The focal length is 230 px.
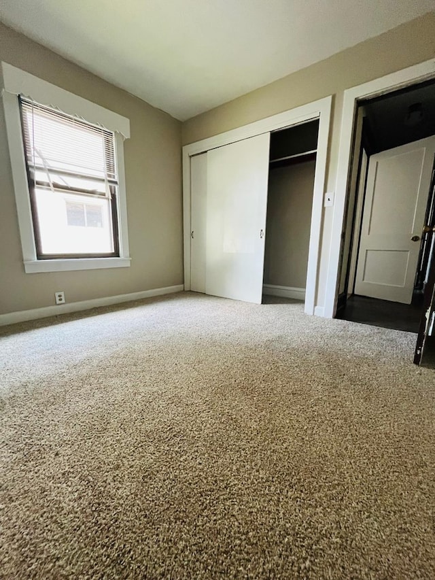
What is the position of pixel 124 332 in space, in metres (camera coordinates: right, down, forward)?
(-0.79, 0.37, 1.96)

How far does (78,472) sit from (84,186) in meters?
2.68

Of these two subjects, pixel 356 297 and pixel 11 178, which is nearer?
pixel 11 178

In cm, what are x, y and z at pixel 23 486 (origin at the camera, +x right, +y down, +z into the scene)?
(-60, 60, 71)

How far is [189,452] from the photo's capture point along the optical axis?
83 cm

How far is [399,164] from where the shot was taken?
294 cm

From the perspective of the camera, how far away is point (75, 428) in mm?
938

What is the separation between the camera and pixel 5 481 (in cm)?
72

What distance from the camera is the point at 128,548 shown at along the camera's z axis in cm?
56

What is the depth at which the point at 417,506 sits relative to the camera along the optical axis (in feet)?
2.19

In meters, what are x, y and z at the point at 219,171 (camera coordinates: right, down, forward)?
(0.03, -1.61, 3.12)

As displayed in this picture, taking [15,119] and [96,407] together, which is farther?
[15,119]

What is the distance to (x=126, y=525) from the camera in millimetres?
607

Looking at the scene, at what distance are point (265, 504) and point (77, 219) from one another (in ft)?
9.44

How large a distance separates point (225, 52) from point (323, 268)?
2270 mm

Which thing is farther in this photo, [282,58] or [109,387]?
[282,58]

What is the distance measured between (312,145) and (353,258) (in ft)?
5.52

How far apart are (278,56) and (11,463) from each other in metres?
3.35

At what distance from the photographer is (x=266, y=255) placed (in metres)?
3.92

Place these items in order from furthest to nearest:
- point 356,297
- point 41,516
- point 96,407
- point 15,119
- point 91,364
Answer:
point 356,297 → point 15,119 → point 91,364 → point 96,407 → point 41,516

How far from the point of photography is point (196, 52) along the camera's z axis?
2.14 meters

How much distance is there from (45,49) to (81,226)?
155 cm

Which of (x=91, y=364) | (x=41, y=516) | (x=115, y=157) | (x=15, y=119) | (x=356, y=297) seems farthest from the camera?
(x=356, y=297)
